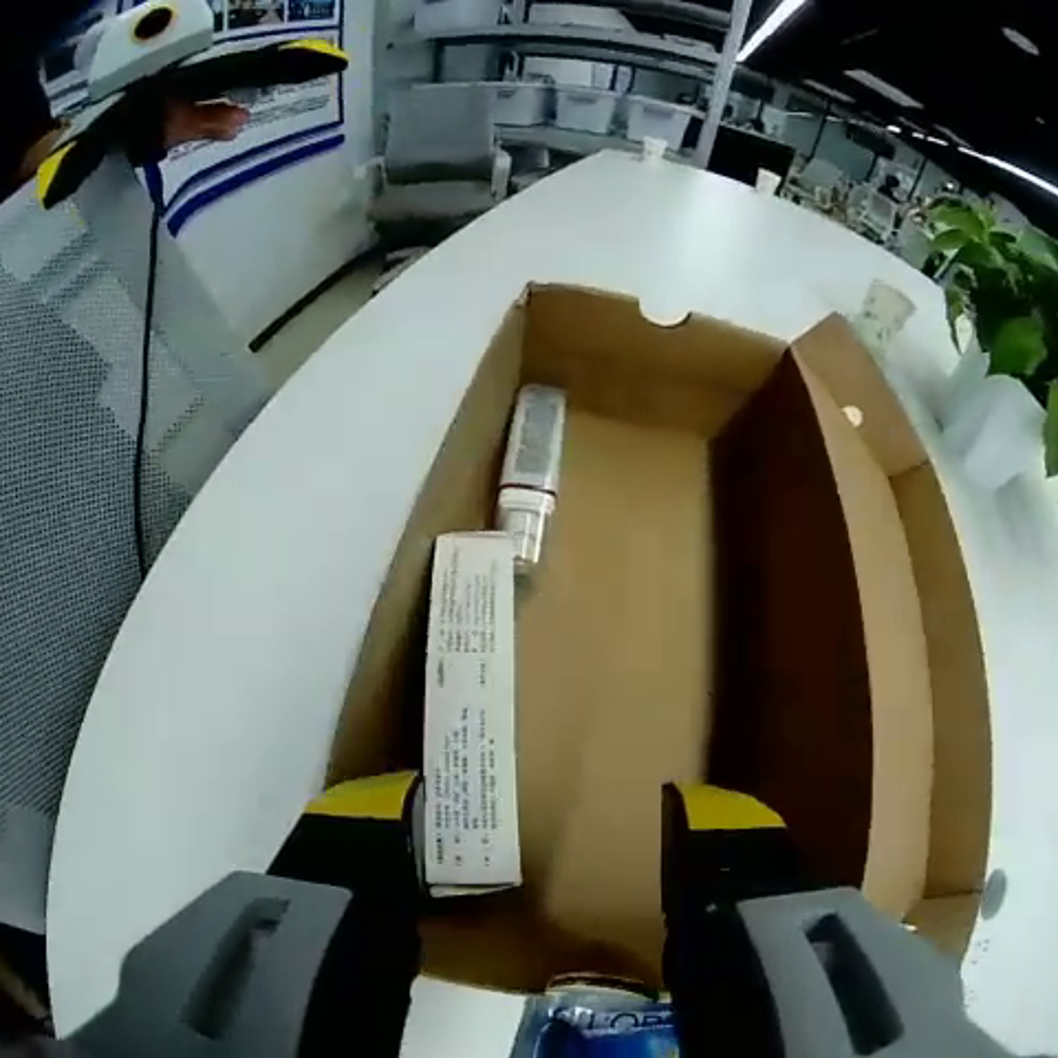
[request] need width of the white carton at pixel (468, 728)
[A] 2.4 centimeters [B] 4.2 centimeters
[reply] [A] 2.4 centimeters
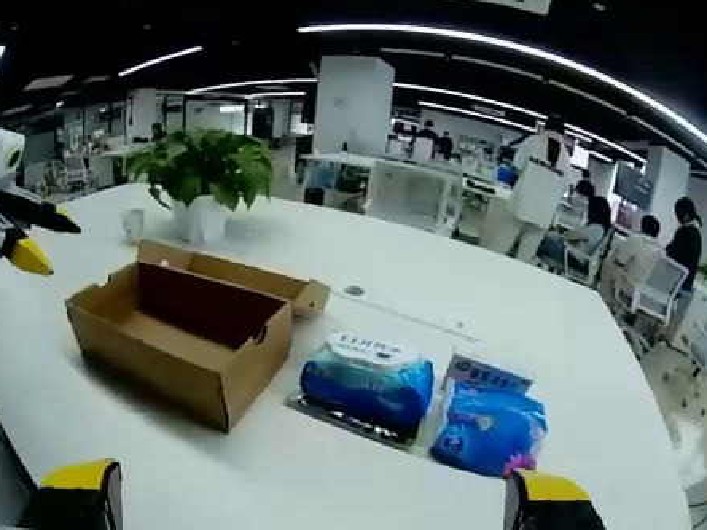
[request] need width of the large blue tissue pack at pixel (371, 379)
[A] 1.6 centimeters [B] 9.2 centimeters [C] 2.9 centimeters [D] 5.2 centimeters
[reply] [B] 9.2 centimeters
